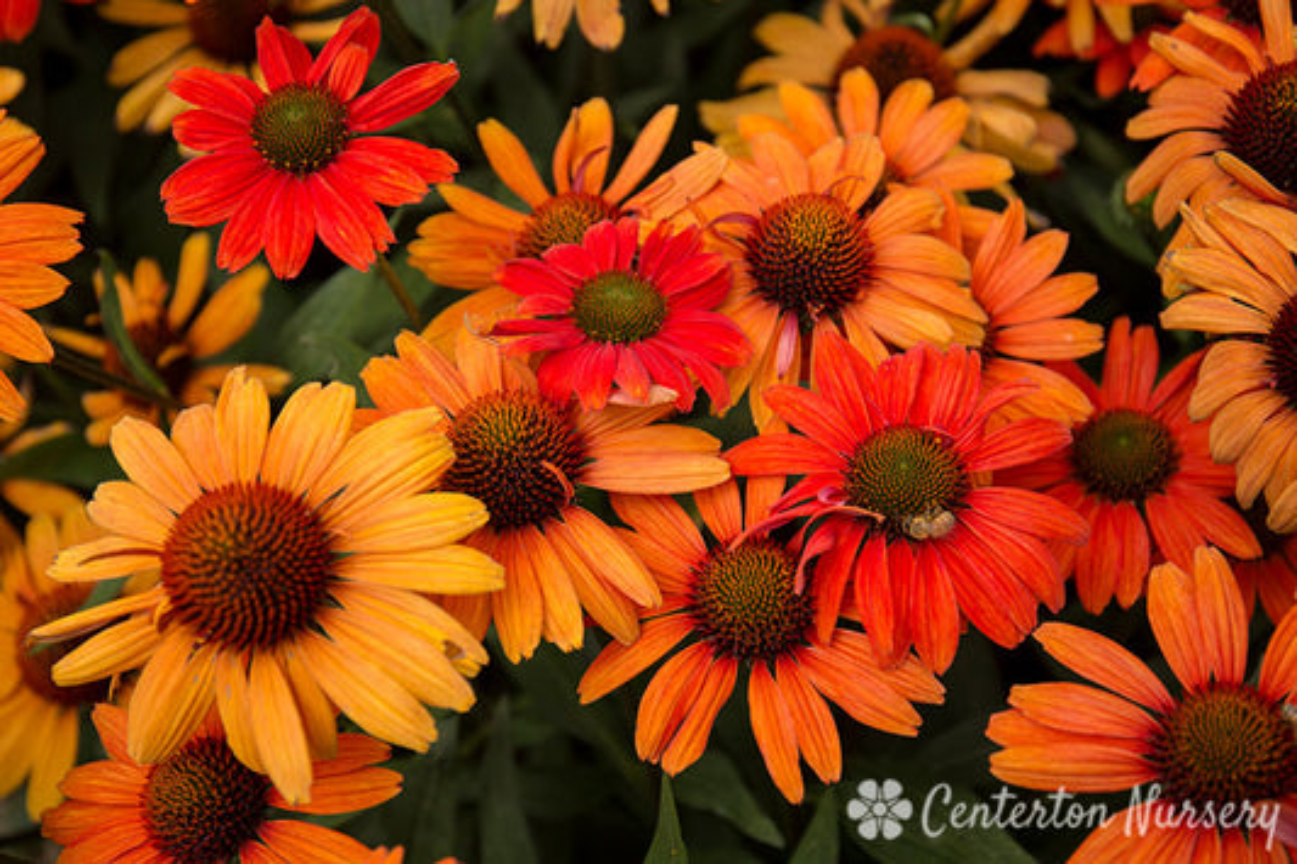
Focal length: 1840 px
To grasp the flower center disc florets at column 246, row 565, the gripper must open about 0.029 m.
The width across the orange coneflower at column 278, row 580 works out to 0.078 m.
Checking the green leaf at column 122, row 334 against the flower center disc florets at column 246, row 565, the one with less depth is the flower center disc florets.
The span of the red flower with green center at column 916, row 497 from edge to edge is 0.062 m.
